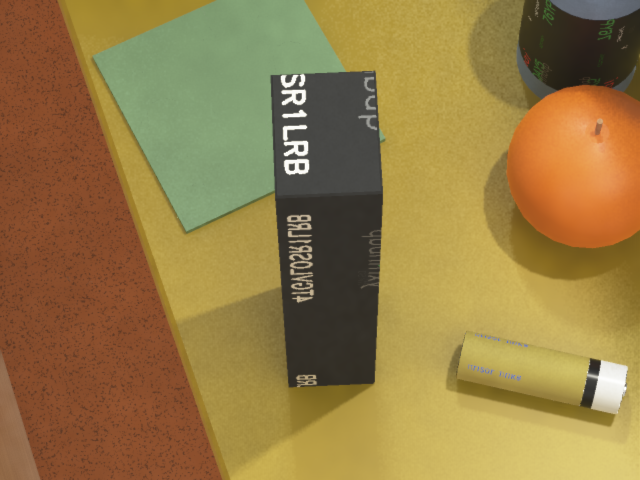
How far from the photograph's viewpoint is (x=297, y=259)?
738 mm

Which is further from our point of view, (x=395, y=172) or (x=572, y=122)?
(x=395, y=172)

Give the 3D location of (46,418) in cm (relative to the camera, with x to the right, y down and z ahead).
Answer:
(-22.6, 14.8, 166.5)

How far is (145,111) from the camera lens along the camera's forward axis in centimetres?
91.7

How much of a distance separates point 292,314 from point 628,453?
0.167 m

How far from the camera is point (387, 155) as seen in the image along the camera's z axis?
2.985 ft

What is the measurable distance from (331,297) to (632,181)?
150 mm

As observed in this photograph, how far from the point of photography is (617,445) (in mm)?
854

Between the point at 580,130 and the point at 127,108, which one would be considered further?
the point at 127,108

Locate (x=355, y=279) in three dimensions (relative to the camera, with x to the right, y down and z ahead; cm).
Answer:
(1.3, 1.5, 75.7)

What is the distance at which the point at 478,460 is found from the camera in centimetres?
85.1

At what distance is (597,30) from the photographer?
0.851 m

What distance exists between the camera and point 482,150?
91.0 cm

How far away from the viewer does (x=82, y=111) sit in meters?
1.779

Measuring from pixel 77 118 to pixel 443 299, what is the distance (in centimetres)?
94.4

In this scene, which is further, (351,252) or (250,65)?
(250,65)

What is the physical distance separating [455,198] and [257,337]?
0.110 meters
